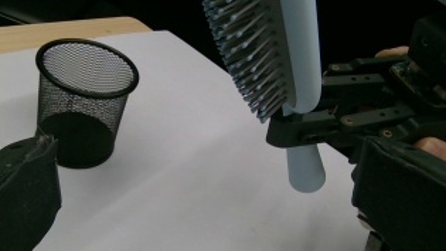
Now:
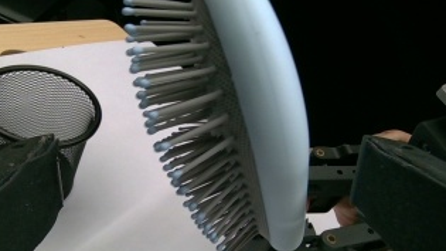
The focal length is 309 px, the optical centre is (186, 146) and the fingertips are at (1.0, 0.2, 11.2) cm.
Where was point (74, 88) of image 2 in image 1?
[113, 57]
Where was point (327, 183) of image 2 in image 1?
[343, 89]
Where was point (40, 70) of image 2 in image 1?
[84, 42]
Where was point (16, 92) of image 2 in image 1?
[66, 60]
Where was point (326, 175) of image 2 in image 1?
[342, 81]
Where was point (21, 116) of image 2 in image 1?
[73, 78]
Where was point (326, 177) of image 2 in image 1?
[342, 83]
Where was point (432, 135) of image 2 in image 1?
[429, 29]
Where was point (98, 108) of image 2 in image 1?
[135, 71]
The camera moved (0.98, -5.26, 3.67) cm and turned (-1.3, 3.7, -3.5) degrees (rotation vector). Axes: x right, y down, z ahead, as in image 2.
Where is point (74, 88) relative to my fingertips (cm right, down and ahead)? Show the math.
Same point in image 1: (113, 57)
Lens distortion: small
Without the rotation = (113, 57) rotated by (1.3, -3.7, 3.5) degrees = (97, 43)
Shift in y = 43 - 88 = -45 px
Pixels from centre = 43 - 146 = -103 px
Depth = (focal length * move down - pixels from centre * move ahead) / shift = (309 * (-5.26) - (-103) * 3.67) / (-45) = (-1625.34 - (-378.01)) / (-45) = -1247.33 / (-45) = 27.7 cm
Right of the camera = (x - centre x) * depth / focal length = (74 - 186) * 27.7 / 309 = -10.0 cm
Down from the camera = (y - centre y) * depth / focal length = (88 - 146) * 27.7 / 309 = -5.2 cm
Offset = (right, down, depth) - fingertips = (-10.0, -5.2, 27.7) - (1.0, 0.2, 11.2) = (-11.0, -5.4, 16.5) cm
Between the fingers? no
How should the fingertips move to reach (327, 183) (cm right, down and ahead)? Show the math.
Same point in image 1: (343, 89)
Lens distortion: small
Without the rotation = (343, 89) rotated by (1.3, -3.7, 3.5) degrees = (323, 92)
Shift in y = 92 - 183 = -91 px
Pixels from centre = 92 - 146 = -54 px
Depth = (focal length * move down - pixels from centre * move ahead) / shift = (309 * (-5.26) - (-54) * 3.67) / (-91) = (-1625.34 - (-198.18)) / (-91) = -1427.16 / (-91) = 15.7 cm
Right of the camera = (x - centre x) * depth / focal length = (327 - 186) * 15.7 / 309 = 7.2 cm
Down from the camera = (y - centre y) * depth / focal length = (183 - 146) * 15.7 / 309 = 1.9 cm
Offset = (right, down, depth) - fingertips = (7.2, 1.9, 15.7) - (1.0, 0.2, 11.2) = (6.2, 1.7, 4.5) cm
Between the fingers? no
